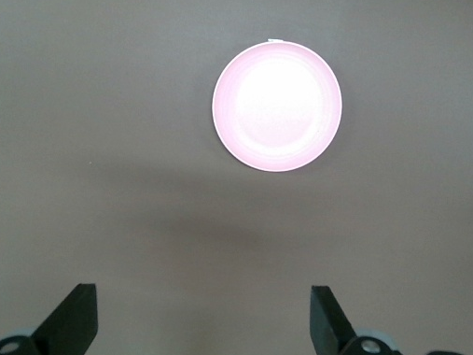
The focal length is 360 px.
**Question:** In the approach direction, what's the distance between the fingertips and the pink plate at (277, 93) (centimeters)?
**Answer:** 41.5 cm.

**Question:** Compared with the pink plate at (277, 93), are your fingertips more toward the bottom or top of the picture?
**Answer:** Bottom.

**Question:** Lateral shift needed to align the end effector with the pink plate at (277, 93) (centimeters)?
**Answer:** Right: 8.8 cm.

